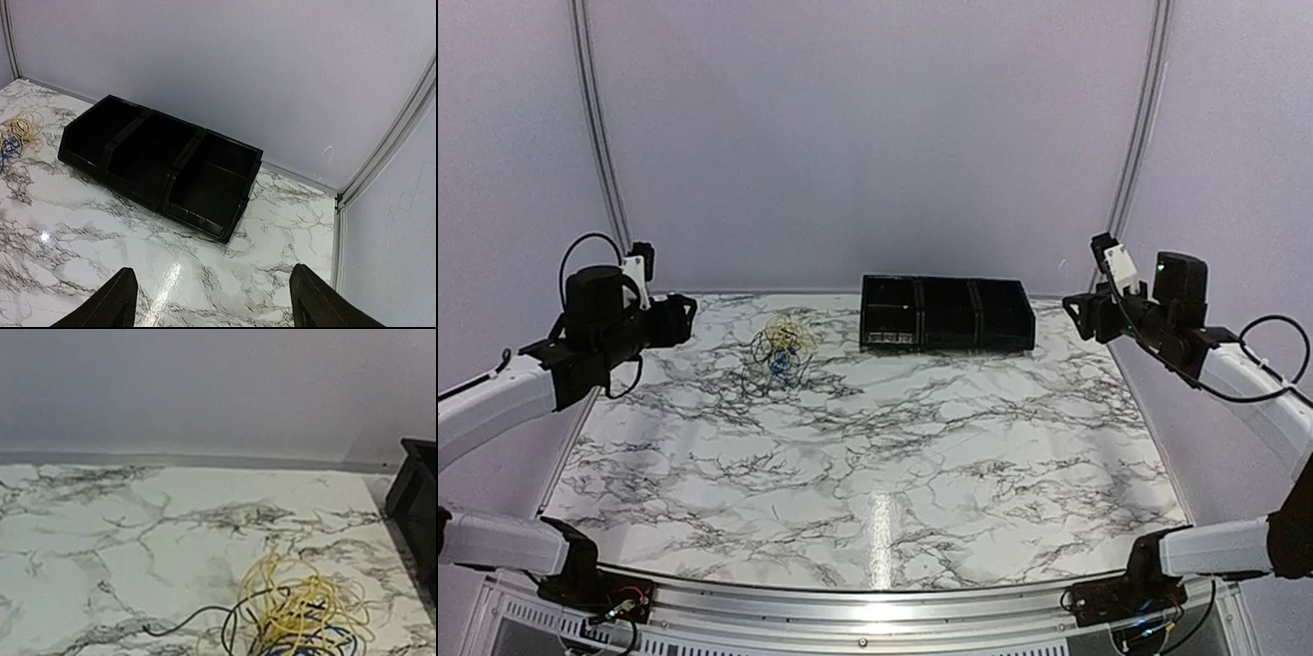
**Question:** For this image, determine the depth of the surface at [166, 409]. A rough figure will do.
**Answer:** 20 in

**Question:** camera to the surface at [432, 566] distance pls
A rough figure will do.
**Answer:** 17 in

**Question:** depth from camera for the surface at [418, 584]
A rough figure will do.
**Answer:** 18 in

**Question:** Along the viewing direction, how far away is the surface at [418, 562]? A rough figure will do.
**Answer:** 19 in

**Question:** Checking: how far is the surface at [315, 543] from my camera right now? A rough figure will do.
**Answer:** 19 in

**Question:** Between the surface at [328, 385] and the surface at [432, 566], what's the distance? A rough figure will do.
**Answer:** 8 in

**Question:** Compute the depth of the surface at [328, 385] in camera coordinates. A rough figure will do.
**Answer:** 21 in

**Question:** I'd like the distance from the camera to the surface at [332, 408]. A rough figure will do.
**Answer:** 22 in

